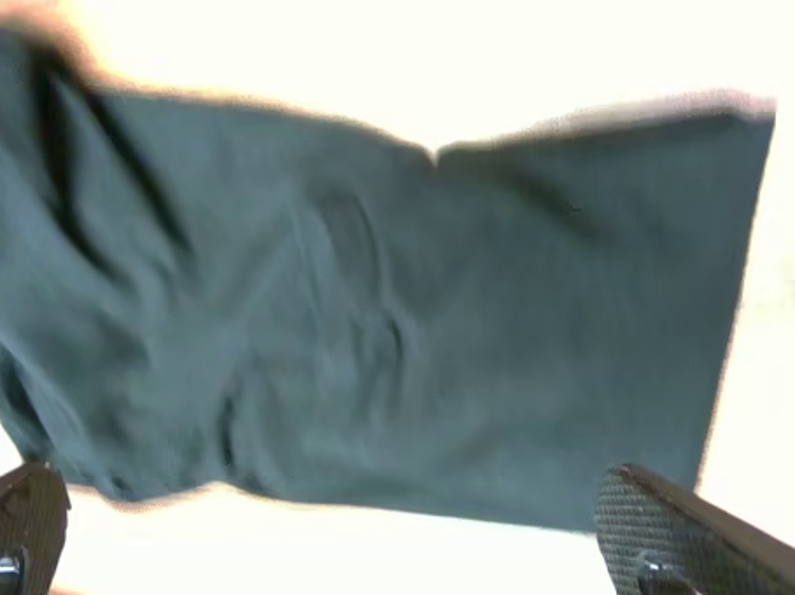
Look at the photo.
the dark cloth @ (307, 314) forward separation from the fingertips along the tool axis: 7.5 inches
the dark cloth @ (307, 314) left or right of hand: left
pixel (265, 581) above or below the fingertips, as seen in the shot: below
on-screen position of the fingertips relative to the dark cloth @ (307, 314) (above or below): below
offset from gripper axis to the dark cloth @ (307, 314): 0.5 inches left / 2.6 inches down
